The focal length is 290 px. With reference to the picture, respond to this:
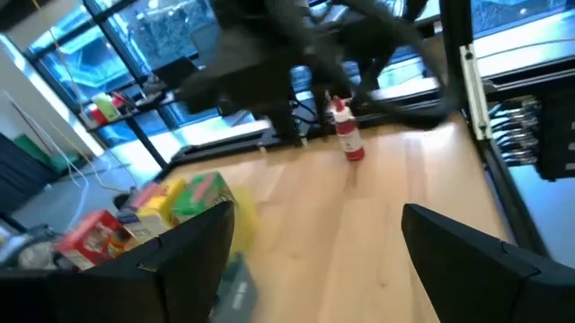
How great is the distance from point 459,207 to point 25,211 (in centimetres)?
519.9

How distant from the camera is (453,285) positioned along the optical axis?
78mm

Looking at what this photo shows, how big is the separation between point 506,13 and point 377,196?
11.140 ft

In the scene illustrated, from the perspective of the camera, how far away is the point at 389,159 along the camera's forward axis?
1.593 ft

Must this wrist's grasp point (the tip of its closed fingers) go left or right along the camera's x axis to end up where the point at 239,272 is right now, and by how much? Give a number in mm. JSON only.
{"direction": "left", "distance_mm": 68}

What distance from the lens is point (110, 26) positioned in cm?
347.2

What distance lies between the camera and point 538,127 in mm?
502

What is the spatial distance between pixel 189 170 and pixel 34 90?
14.436 feet

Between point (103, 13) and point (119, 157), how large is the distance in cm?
194.9

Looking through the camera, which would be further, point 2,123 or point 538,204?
point 2,123

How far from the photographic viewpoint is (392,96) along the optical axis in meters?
0.65

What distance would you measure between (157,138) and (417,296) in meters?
4.52

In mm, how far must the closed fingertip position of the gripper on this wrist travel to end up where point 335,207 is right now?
339

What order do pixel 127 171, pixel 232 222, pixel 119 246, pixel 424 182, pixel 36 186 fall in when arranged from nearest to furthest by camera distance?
pixel 232 222
pixel 424 182
pixel 119 246
pixel 127 171
pixel 36 186

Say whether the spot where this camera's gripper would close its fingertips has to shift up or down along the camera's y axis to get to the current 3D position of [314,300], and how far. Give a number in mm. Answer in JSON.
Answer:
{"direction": "down", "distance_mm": 136}

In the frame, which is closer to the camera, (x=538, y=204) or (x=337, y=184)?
(x=538, y=204)

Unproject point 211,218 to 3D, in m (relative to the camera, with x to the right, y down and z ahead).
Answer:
(-0.024, 0.016, 0.088)

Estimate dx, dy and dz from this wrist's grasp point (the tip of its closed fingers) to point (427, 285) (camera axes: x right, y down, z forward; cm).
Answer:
(3.2, 1.9, -2.0)

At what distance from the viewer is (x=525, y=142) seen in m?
0.53

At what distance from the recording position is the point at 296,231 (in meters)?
0.43

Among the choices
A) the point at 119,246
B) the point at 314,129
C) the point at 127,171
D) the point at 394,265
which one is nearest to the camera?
the point at 394,265

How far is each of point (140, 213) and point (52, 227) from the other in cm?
361.2

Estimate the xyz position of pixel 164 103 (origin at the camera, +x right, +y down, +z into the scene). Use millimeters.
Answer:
(-968, -468, 2234)

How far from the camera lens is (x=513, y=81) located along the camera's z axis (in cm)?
50.7

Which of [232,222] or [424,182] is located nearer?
[232,222]

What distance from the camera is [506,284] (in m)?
0.06

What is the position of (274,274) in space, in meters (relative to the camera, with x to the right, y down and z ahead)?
(-0.021, 0.145, 0.382)
